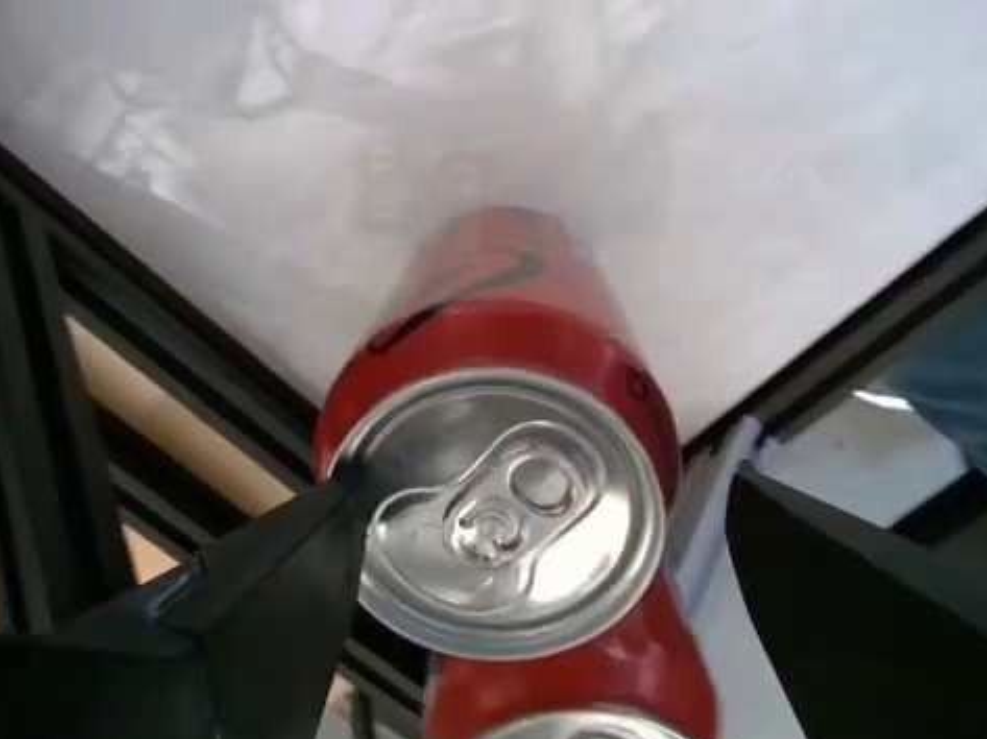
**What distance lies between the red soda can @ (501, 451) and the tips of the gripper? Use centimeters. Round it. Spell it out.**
One centimetre.

